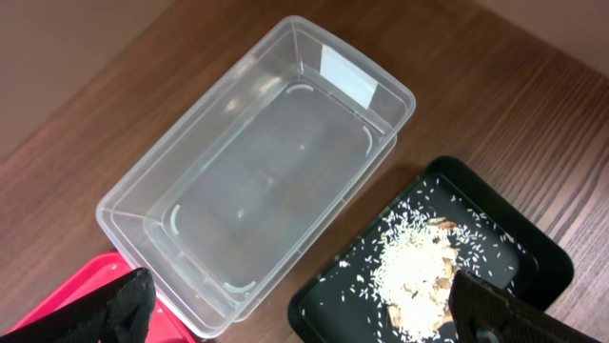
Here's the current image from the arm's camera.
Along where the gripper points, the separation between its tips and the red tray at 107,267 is 9.4 in.
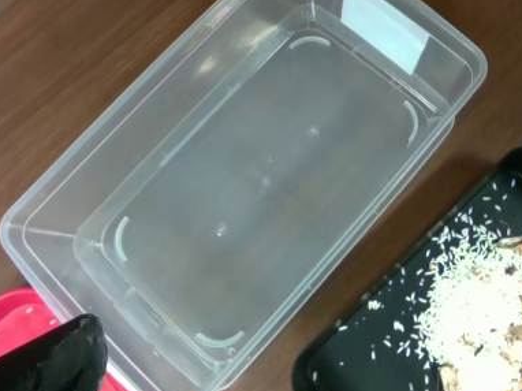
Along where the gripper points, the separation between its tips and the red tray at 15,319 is 8.7 in.
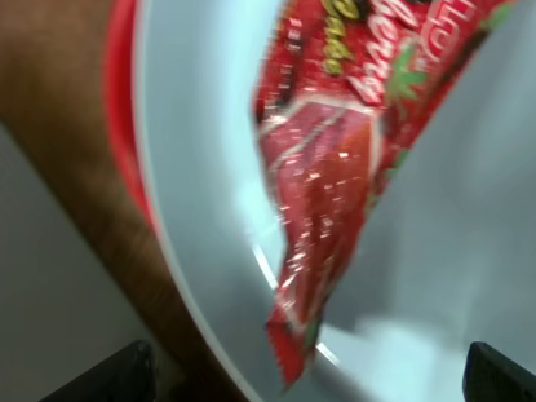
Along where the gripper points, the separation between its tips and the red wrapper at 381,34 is 1.1 in.
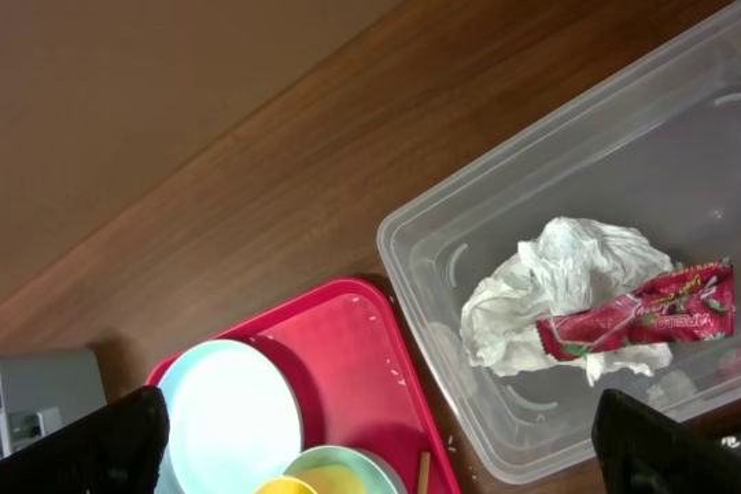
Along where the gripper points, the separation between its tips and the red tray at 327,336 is 10.8 in.
